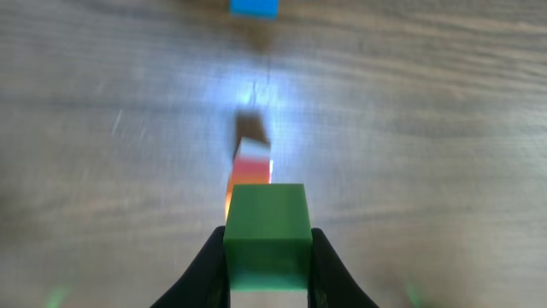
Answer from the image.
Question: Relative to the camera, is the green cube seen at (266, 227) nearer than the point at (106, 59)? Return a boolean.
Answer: True

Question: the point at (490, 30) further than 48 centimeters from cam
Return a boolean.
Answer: False

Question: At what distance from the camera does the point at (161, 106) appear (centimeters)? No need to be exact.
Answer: 21 centimeters.

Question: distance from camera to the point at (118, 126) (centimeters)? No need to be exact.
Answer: 21 centimeters.

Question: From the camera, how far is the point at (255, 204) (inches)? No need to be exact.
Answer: 4 inches.

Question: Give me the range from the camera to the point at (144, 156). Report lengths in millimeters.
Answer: 225 millimeters.

